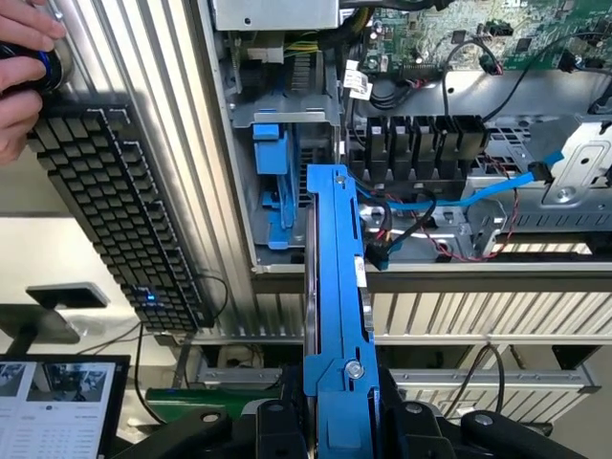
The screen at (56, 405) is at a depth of 83.0 cm.
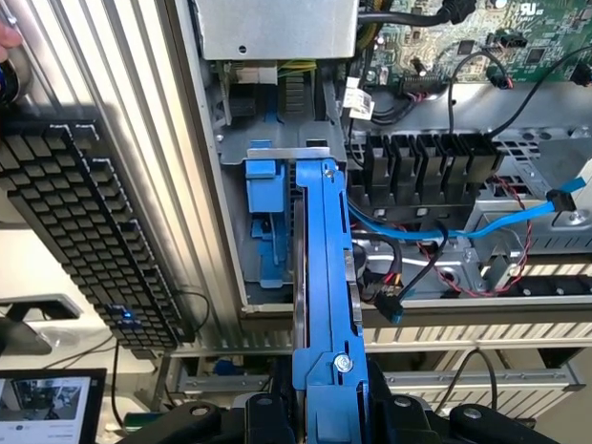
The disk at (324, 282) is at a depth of 15.1 cm.
